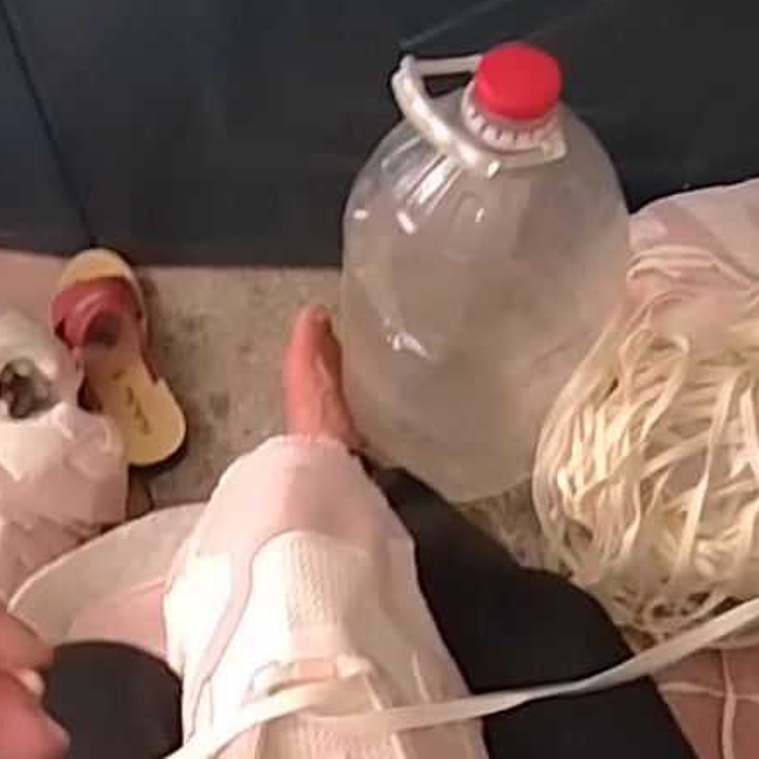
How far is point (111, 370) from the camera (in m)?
0.89
